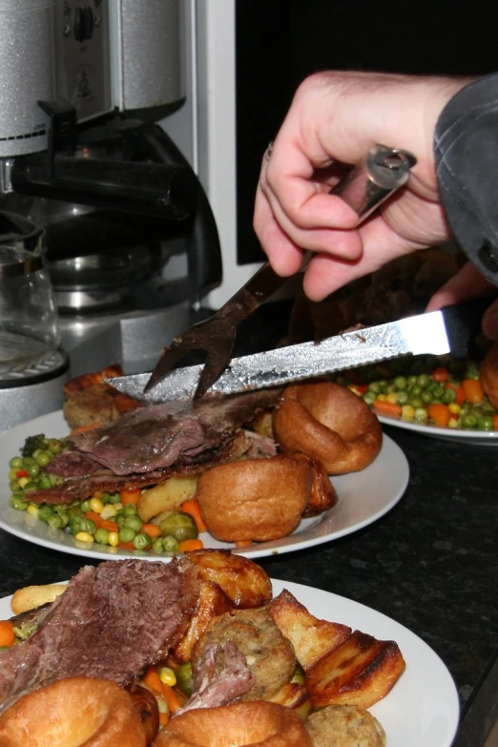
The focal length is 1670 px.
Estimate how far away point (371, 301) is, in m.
1.22
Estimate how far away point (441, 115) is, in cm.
81.4
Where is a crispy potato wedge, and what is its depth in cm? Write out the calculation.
Pixel: (355, 673)
Edge pixels: (309, 691), (401, 653)
Size in pixels = √((401 − 309)² + (691 − 653)²) = 100 px
Real size ≈ 4.9 cm
Distance = focal length × real size / size in pixels = 1670 × 4.9 / 100 = 81.8 cm
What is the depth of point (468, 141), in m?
0.81
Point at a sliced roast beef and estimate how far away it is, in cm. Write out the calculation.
Pixel: (170, 433)
Edge pixels: (80, 450), (275, 399)
Size in pixels = √((275 − 80)² + (450 − 399)²) = 202 px
Real size ≈ 12.5 cm
Distance = focal length × real size / size in pixels = 1670 × 12.5 / 202 = 103.3 cm
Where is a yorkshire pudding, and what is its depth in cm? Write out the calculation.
Pixel: (254, 498)
Edge pixels: (200, 509), (310, 487)
Size in pixels = √((310 − 200)² + (509 − 487)²) = 112 px
Real size ≈ 6.6 cm
Distance = focal length × real size / size in pixels = 1670 × 6.6 / 112 = 98.4 cm
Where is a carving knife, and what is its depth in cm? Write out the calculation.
Pixel: (324, 356)
Edge pixels: (118, 390), (479, 324)
Size in pixels = √((479 − 118)² + (390 − 324)²) = 367 px
Real size ≈ 23.5 cm
Distance = focal length × real size / size in pixels = 1670 × 23.5 / 367 = 106.9 cm
